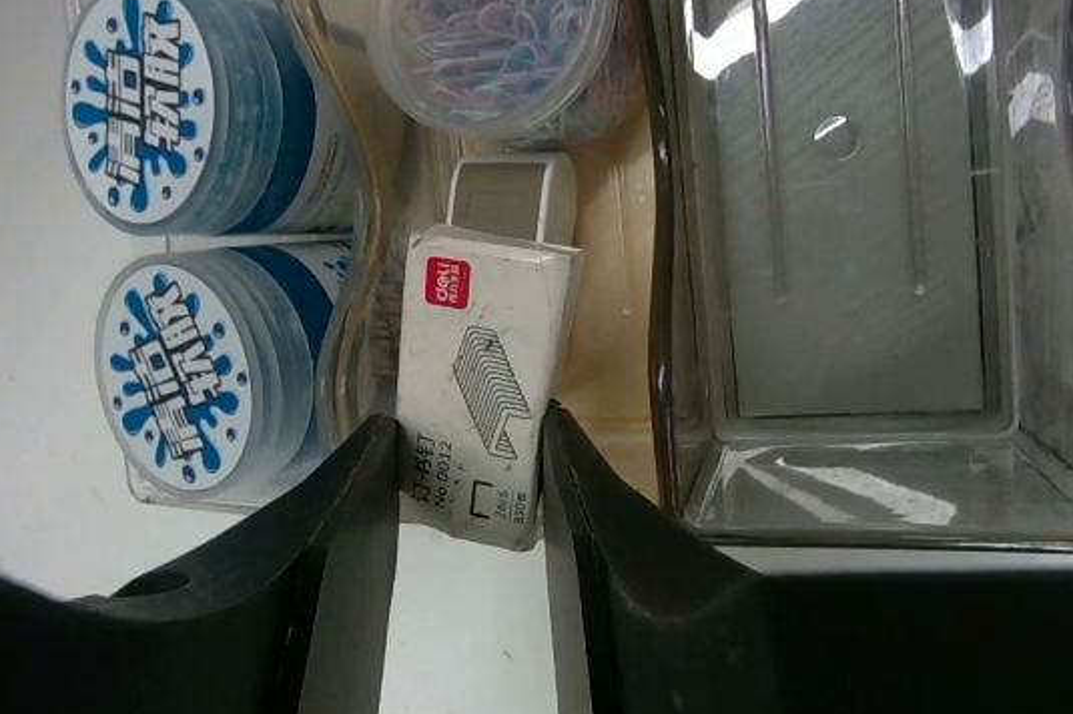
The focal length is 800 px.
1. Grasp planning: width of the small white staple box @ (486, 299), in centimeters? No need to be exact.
Best guess: 3 cm.
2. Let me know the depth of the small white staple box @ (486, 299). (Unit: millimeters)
It's about 137 mm away.
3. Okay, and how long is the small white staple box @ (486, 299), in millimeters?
close to 54 mm
